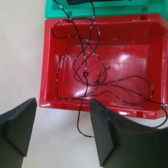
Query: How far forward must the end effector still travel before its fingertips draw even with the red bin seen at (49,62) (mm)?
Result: Looks like 59 mm.
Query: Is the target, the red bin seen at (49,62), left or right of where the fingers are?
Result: Looks like left.
